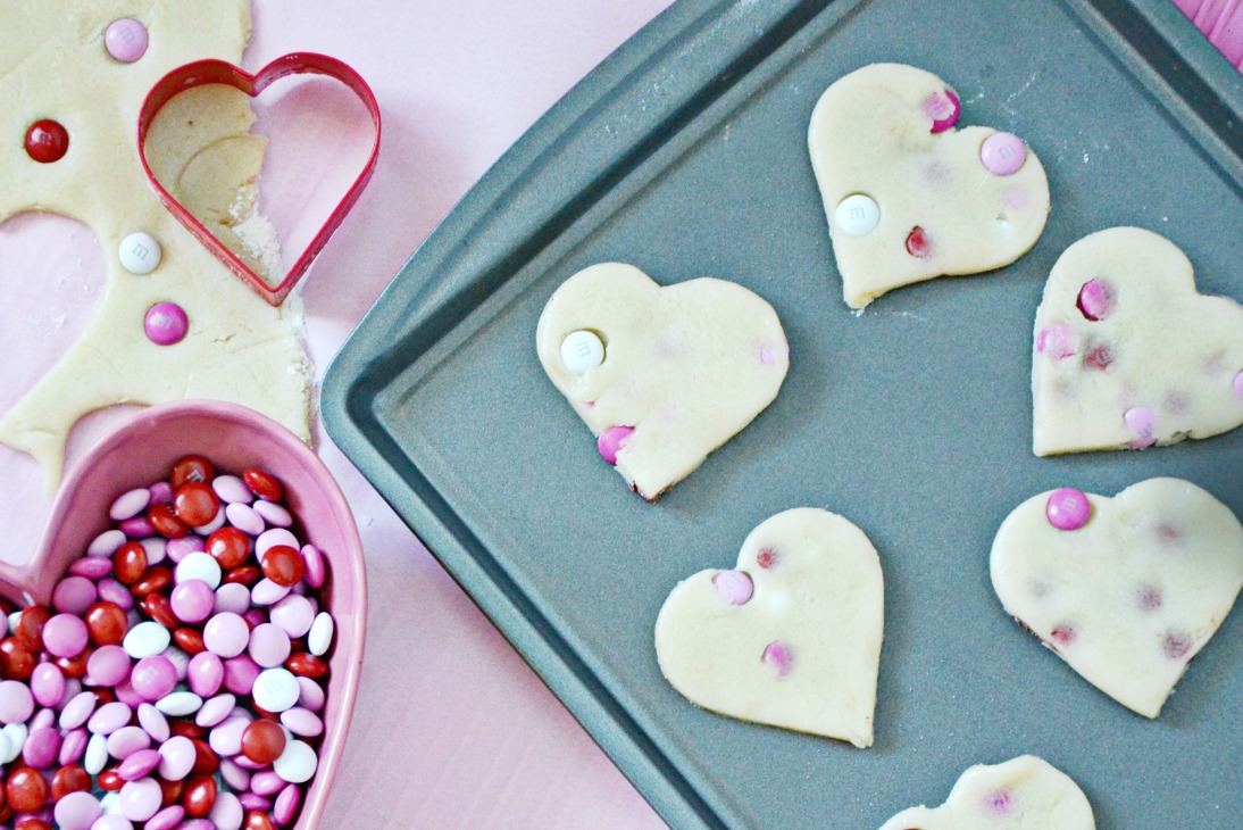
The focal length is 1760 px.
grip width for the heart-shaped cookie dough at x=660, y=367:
0.070 metres
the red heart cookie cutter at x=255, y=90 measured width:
0.071 metres
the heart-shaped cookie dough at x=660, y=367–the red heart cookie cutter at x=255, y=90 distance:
0.152 metres
